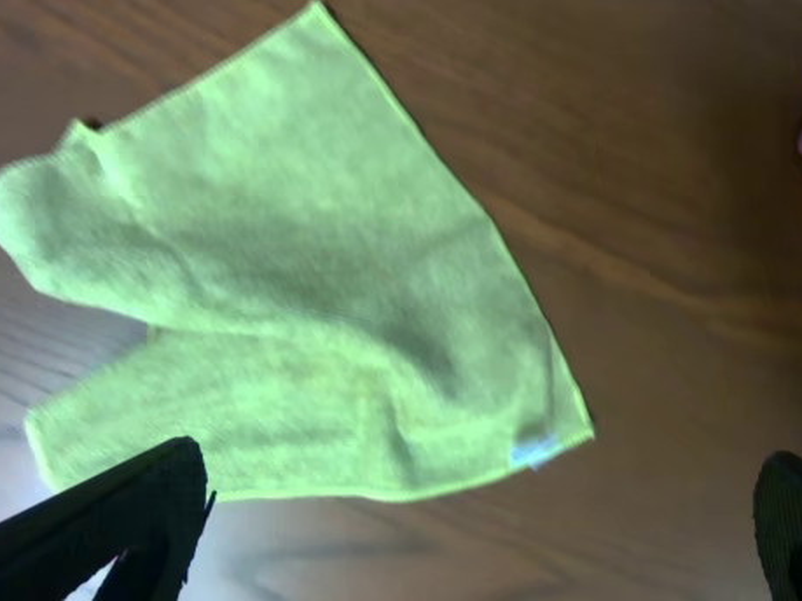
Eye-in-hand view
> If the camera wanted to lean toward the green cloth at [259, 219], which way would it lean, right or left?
left
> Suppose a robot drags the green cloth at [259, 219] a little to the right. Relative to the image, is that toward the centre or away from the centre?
toward the centre
